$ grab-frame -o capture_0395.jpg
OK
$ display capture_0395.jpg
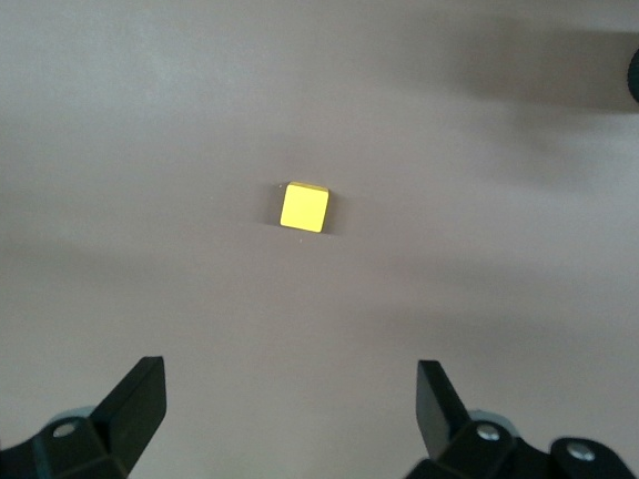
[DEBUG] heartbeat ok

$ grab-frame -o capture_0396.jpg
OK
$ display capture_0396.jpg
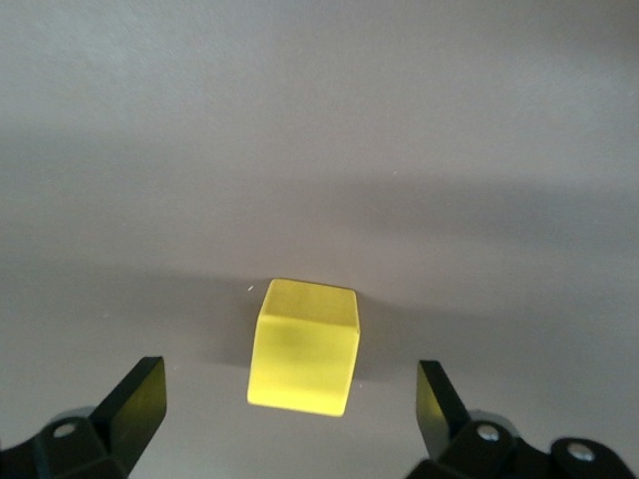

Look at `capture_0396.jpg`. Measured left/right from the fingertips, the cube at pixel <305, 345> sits 0.3 cm to the right.
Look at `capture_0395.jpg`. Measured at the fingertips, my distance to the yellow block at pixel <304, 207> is 35.1 cm.
